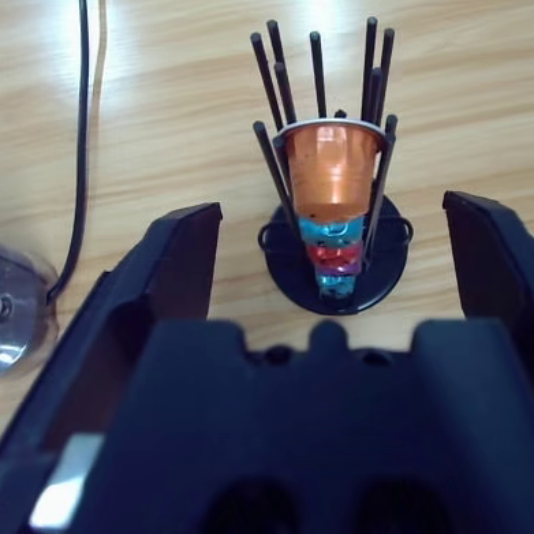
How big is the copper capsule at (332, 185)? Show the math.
Physical size ≈ 3.1 cm
Edge pixels: (332, 119), (332, 221)
Size in the image = 221 − 119 = 102 px
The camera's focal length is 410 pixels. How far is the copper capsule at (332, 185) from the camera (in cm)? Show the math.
Depth = focal length × physical size ÷ size in the image = 410 × 3.1 ÷ 102 = 12.5 cm
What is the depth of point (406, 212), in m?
0.327
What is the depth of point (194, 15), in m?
0.397
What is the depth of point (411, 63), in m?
0.374
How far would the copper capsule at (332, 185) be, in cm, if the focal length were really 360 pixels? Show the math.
Depth = focal length × physical size ÷ size in the image = 360 × 3.1 ÷ 102 = 10.9 cm
